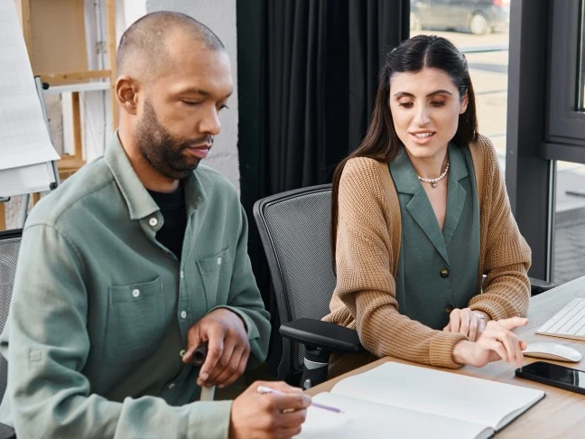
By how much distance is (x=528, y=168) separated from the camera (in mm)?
2917

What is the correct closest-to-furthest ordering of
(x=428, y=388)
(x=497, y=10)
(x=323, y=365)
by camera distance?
(x=428, y=388) < (x=323, y=365) < (x=497, y=10)

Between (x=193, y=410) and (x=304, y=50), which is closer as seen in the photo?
(x=193, y=410)

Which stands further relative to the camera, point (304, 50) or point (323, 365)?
point (304, 50)

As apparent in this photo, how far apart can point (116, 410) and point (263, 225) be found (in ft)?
2.78

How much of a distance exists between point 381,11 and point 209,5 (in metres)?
0.76

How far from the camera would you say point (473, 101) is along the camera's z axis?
204 centimetres

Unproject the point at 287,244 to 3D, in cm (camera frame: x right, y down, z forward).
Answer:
(-1, 5, 208)

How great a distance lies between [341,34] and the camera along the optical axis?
10.1 ft

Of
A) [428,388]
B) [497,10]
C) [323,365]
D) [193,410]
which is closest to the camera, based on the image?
[193,410]

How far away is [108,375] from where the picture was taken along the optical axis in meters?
1.43

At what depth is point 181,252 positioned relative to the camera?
1.47 metres

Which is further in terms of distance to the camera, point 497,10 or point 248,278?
point 497,10

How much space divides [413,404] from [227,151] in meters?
2.13

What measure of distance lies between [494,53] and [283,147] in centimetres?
77

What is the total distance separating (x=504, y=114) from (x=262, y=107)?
0.83m

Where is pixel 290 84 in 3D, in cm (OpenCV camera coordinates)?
(-1, -45, 317)

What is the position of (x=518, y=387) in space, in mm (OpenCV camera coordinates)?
(353, 263, 1490)

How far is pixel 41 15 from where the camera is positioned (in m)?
3.26

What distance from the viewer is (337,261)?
6.36ft

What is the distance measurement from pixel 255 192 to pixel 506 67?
1050 millimetres

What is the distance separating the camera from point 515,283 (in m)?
2.02

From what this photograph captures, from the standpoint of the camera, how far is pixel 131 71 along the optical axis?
4.49 feet
